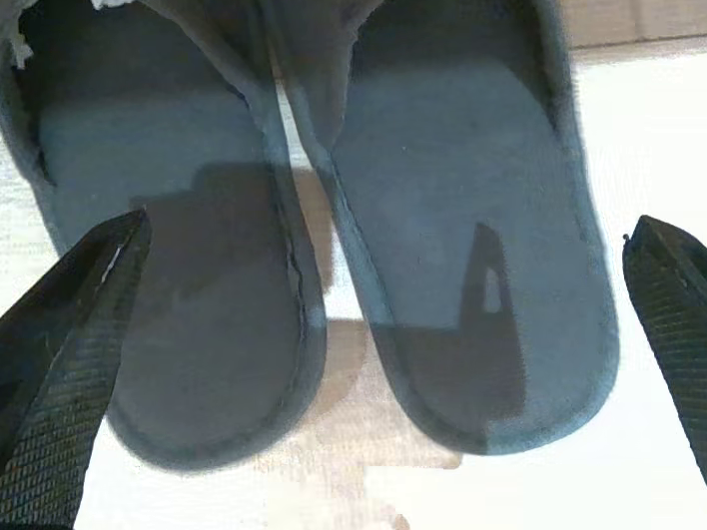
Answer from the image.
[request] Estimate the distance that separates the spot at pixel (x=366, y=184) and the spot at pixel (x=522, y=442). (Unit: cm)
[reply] Estimated: 10.7 centimeters.
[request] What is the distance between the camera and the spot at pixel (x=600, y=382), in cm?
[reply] 22.6 centimeters or so.
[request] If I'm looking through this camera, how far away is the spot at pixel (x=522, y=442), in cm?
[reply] I'd estimate 22.4 centimeters.
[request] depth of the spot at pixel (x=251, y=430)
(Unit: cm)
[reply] About 22.9 centimeters.
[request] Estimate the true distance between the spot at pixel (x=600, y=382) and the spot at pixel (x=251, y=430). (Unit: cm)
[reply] Straight line: 12.3 centimeters.
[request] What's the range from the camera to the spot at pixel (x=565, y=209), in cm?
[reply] 23.6 centimeters or so.
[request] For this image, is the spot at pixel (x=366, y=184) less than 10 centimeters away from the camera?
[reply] no
